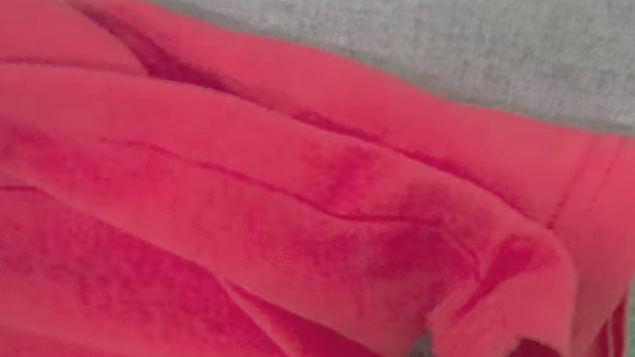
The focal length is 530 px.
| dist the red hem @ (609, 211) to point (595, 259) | 1 cm |
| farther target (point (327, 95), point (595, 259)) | point (327, 95) |
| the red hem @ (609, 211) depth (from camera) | 10 cm |
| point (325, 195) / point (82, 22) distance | 7 cm |
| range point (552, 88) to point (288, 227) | 7 cm |
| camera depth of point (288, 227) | 12 cm |
